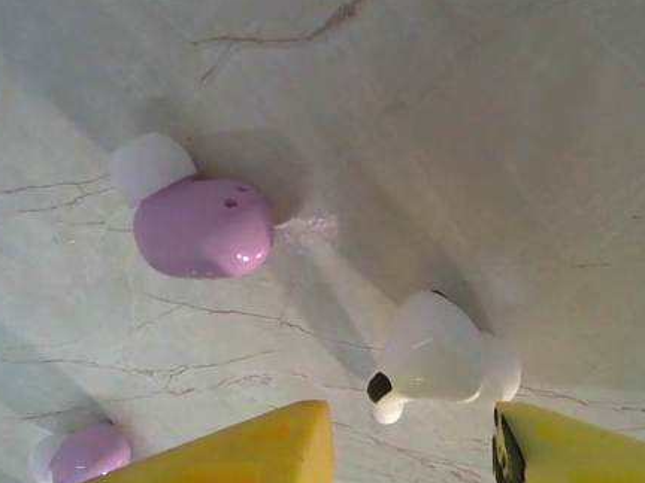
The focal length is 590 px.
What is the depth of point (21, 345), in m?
0.129
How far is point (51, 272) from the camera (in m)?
0.115
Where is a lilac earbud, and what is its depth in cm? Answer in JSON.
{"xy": [197, 227], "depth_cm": 8.4}
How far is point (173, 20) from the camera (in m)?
0.084
